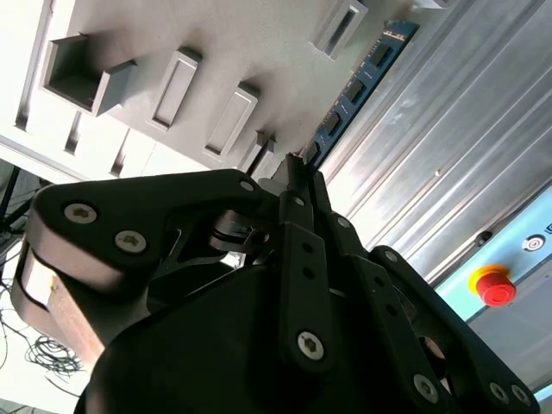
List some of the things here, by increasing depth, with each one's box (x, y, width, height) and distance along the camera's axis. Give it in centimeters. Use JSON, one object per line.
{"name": "red emergency stop button", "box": [470, 265, 47, 42], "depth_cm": 29.2}
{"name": "black cable bundle", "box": [25, 336, 58, 61], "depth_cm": 155.8}

